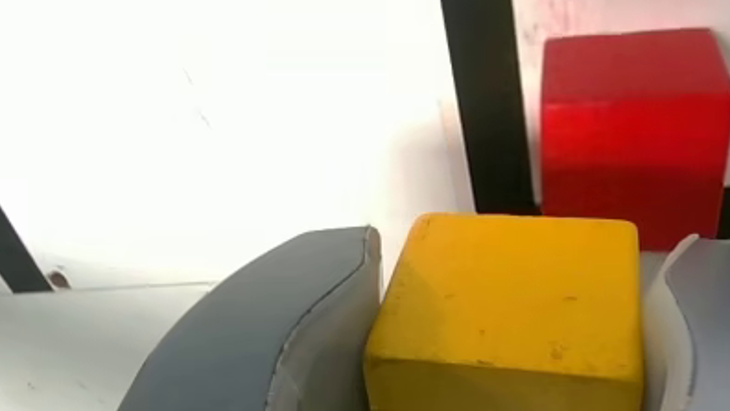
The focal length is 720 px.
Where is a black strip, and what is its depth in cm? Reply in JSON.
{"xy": [10, 264], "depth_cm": 27.7}
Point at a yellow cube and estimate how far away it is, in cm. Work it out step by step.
Position in the image: (506, 341)
Endpoints: (365, 364), (642, 364)
Apparent size = 642 - 365 = 277 px
Real size ≈ 3.8 cm
Distance = focal length · real size / apparent size = 720 · 3.8 / 277 = 9.9 cm
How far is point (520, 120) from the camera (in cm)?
20.1
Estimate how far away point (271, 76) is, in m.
0.207
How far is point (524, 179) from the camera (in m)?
0.212
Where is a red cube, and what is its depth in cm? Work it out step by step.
Position in the image: (636, 105)
Endpoints: (541, 140), (729, 140)
Apparent size = 729 - 541 = 188 px
Real size ≈ 3.9 cm
Distance = focal length · real size / apparent size = 720 · 3.9 / 188 = 14.9 cm
